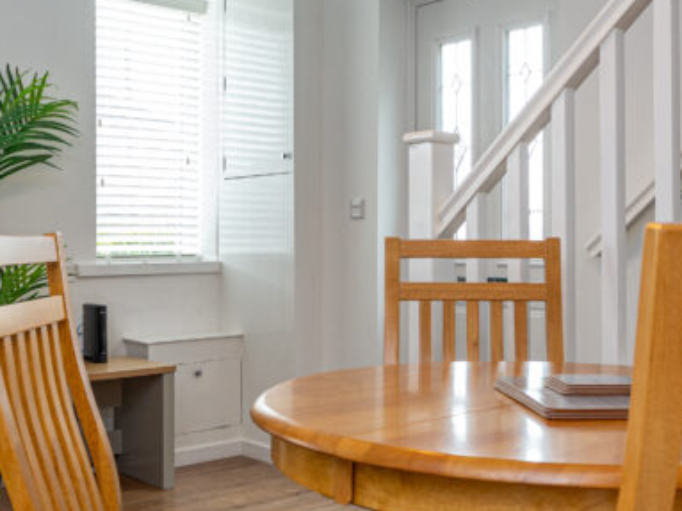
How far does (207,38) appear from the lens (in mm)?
4796

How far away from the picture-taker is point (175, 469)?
13.7ft

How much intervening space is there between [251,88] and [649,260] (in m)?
3.97

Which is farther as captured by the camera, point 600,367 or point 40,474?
point 600,367

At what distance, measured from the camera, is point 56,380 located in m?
1.46

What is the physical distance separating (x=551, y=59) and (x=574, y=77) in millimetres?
1496

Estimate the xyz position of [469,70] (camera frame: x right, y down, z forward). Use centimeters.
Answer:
(56, -81, 399)

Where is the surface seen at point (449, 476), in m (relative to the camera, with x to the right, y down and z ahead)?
(0.12, 0.25, 1.00)

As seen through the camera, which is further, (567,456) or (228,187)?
(228,187)

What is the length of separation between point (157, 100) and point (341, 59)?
963mm

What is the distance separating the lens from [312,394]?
151cm

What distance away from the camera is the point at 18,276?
3661mm

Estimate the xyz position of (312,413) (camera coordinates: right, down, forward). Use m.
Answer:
(-0.04, 0.23, 1.31)

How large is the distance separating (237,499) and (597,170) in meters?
1.93

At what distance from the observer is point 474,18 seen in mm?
3973

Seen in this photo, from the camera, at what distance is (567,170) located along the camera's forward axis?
7.37 feet

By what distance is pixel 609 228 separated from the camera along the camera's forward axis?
6.88 feet

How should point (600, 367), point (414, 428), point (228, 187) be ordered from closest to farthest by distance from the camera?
1. point (414, 428)
2. point (600, 367)
3. point (228, 187)

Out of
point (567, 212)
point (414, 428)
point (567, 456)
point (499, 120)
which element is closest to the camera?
point (567, 456)

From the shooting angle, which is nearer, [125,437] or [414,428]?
[414,428]

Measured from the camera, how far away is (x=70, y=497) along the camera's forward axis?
1320 millimetres

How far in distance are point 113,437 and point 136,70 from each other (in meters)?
1.78

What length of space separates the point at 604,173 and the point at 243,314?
8.97 ft
